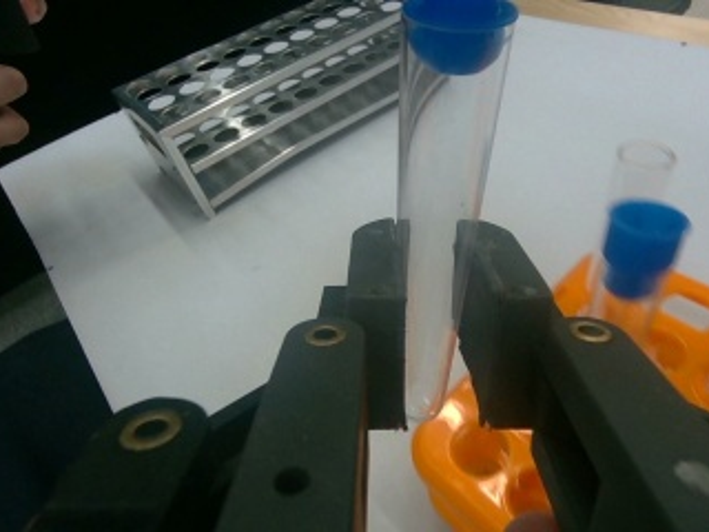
**Distance of the blue cap at (650, 227) from the lens, in cm?**
10.1 centimetres

**Distance of the perforated metal rack at (196, 105) from the lens, in cm?**
31.2 centimetres

**Distance of the blue-capped tube at (457, 29) from the lens, in cm?**
5.5 centimetres

**Distance of the orange rack at (475, 464) from the lens, in cm?**
15.1 centimetres

**What's the real length of the blue cap at (650, 227), longest dimension, in cm?**
2.2 centimetres

